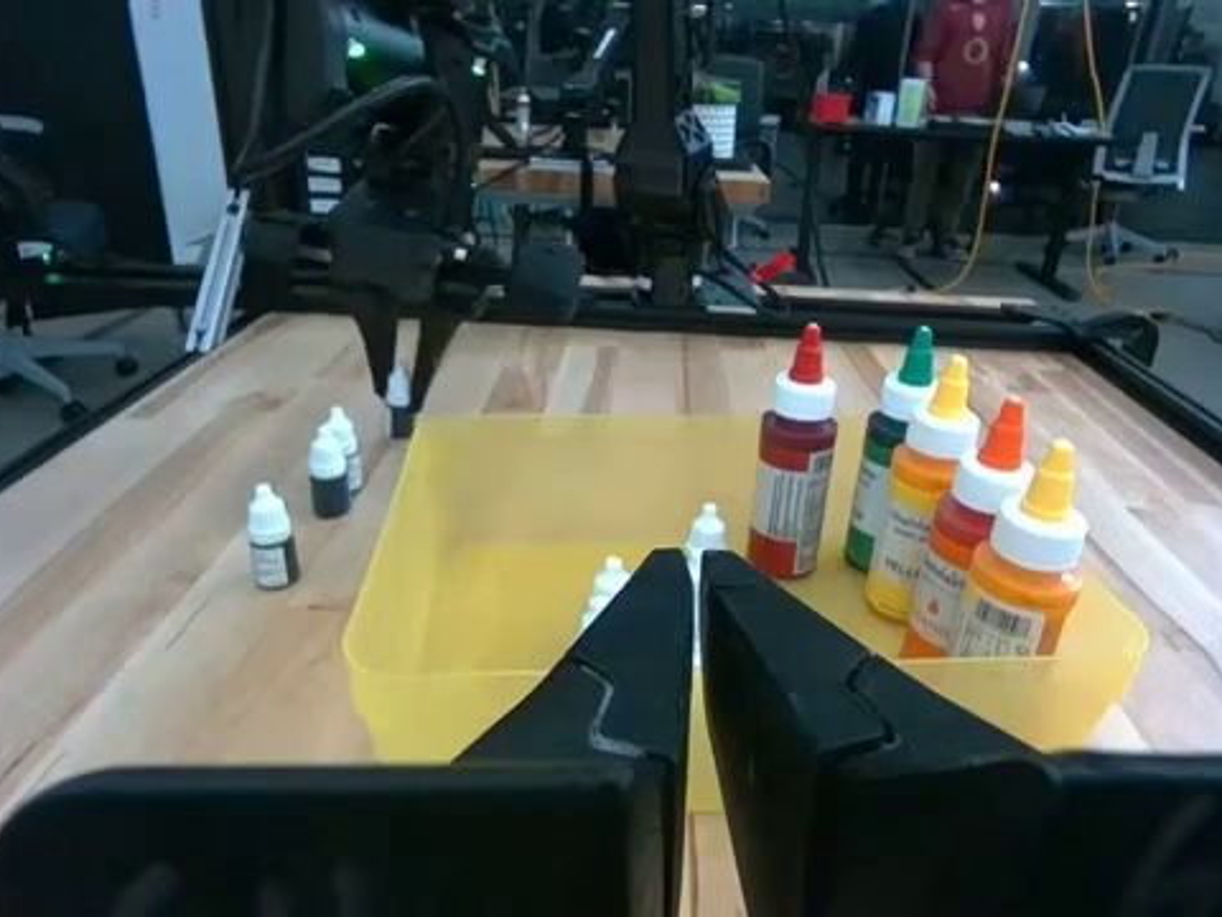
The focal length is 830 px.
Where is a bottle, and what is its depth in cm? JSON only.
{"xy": [795, 429], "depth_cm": 36.7}
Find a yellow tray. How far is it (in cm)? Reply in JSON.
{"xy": [535, 495], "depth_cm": 40.8}
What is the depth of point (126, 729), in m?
0.296
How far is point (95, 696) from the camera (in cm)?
31.1
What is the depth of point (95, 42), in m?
2.564
